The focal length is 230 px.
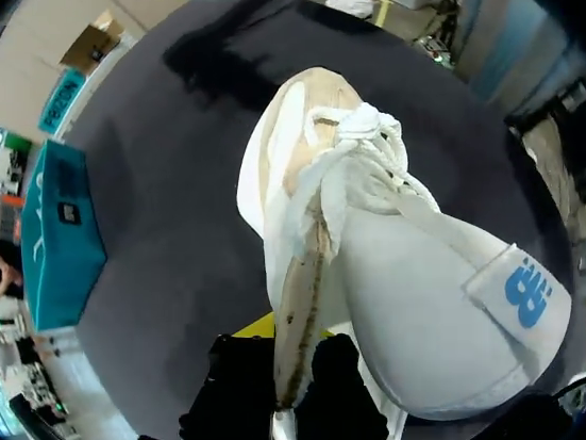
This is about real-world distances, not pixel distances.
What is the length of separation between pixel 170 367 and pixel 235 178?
30.1 centimetres

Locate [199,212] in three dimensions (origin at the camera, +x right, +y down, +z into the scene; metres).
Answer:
(-0.121, -0.010, 0.275)

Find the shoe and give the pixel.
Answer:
[372,243]

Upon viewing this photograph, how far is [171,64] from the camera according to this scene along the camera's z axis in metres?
0.356

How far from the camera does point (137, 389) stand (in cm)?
26.3

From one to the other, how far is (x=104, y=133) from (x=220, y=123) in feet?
1.249

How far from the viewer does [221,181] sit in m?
0.274

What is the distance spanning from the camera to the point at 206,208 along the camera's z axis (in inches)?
10.77

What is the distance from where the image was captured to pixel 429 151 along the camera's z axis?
223 millimetres

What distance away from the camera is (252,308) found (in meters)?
0.242

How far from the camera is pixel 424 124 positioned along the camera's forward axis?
0.748 feet

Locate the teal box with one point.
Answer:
(59,233)

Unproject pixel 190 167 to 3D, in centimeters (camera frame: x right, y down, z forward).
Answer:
(-14.4, -7.5, 28.9)

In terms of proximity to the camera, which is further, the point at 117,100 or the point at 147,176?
the point at 117,100

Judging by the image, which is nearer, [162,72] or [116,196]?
[116,196]

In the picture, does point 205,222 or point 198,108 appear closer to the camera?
point 205,222

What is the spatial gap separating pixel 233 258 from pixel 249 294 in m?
0.046

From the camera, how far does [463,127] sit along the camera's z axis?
21.6 cm

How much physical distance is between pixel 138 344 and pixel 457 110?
2.004ft
